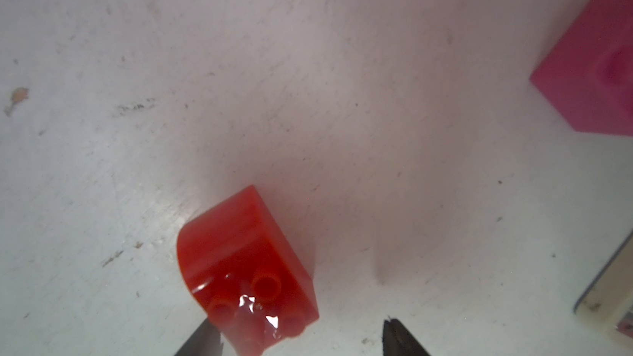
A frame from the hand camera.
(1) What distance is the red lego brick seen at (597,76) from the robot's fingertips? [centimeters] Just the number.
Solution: 12.4
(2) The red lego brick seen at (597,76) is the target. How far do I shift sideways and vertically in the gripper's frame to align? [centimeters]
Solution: right 9.1, then up 8.1
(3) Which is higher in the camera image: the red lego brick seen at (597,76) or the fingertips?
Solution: the red lego brick seen at (597,76)
